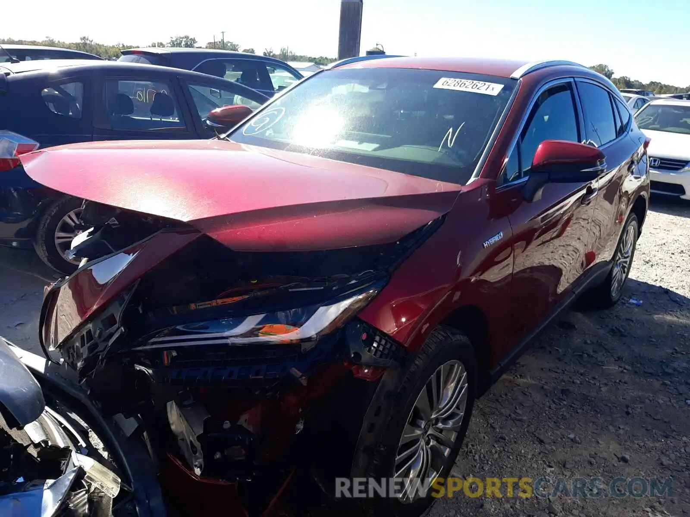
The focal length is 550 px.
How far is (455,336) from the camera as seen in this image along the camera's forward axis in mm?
2189

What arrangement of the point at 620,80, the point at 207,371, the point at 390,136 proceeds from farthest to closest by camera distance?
the point at 620,80 > the point at 390,136 > the point at 207,371

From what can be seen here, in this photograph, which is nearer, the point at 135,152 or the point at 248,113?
the point at 135,152

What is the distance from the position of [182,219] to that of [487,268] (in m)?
1.31

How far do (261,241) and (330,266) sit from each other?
1.14 ft

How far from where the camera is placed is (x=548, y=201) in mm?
2861

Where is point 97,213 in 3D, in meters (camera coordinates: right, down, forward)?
(-0.98, -0.18, 2.16)

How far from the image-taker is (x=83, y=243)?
227 centimetres

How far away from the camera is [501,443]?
9.52ft

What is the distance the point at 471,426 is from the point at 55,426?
207 centimetres

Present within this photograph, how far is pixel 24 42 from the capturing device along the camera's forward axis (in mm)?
26734

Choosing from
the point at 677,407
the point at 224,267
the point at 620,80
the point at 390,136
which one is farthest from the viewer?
the point at 620,80

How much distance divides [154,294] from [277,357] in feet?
1.65

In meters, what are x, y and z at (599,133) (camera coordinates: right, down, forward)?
(1.81, -0.89, 3.88)

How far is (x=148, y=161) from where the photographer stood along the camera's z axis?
212 centimetres

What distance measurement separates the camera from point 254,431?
1.74m

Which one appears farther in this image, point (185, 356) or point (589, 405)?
point (589, 405)

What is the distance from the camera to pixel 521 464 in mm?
2760

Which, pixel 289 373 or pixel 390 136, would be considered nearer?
pixel 289 373

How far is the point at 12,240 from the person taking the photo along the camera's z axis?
14.0 ft

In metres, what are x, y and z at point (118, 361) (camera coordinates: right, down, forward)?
(-0.71, 0.33, 1.73)

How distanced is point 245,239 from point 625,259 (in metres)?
4.22

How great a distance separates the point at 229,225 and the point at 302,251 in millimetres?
278
